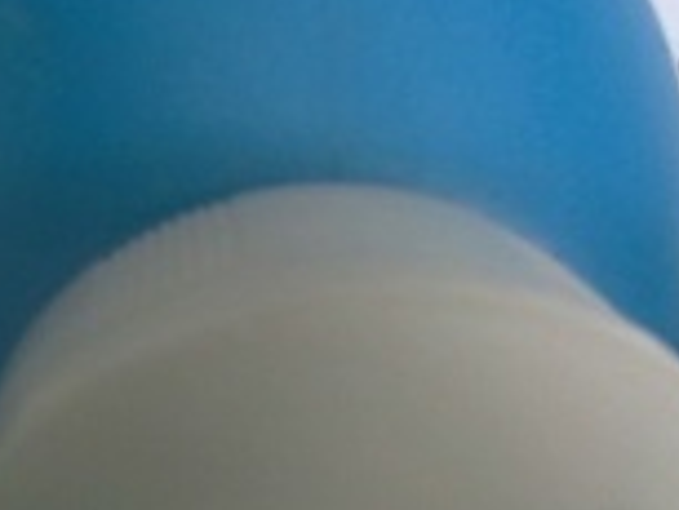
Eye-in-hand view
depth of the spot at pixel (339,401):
5.8 cm
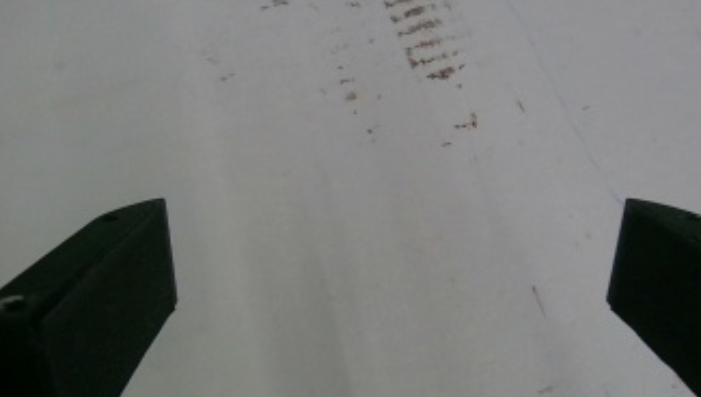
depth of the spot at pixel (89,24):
25.4 cm
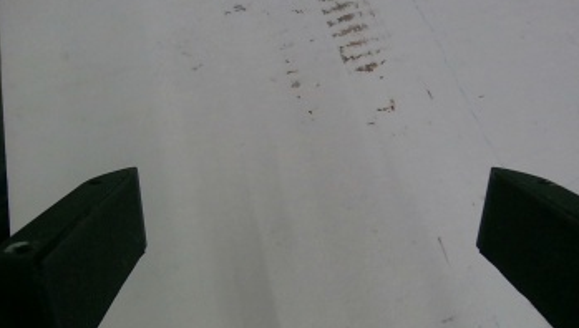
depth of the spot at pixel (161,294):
19.4 cm
